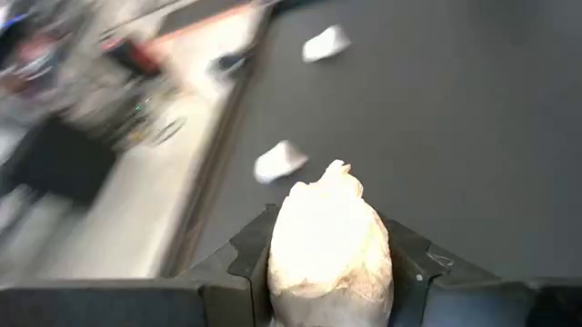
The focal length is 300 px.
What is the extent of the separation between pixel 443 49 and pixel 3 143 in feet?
9.267

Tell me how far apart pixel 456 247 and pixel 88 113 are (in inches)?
133.63

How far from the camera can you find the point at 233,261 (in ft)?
0.216

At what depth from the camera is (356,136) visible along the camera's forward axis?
0.322m

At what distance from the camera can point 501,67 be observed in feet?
0.902

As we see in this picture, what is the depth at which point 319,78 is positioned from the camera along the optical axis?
0.390 metres

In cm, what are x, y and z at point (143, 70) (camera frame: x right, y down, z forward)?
(-134.7, -86.1, 261.9)

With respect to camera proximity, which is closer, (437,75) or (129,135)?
(437,75)

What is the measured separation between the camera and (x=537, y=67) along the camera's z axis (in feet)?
0.849

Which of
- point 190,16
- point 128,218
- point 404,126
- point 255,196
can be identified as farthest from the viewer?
point 190,16

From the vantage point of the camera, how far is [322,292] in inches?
2.66

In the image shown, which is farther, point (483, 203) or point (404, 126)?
point (404, 126)

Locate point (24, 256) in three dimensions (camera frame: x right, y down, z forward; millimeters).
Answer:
(-2213, 742, 2394)

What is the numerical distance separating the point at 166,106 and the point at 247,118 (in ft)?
7.115

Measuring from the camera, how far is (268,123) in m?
0.401

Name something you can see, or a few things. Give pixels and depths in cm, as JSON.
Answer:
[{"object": "white garlic bulb", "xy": [329, 241], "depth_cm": 7.3}]

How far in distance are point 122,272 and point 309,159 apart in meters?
1.859

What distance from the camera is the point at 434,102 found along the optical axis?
0.294 metres
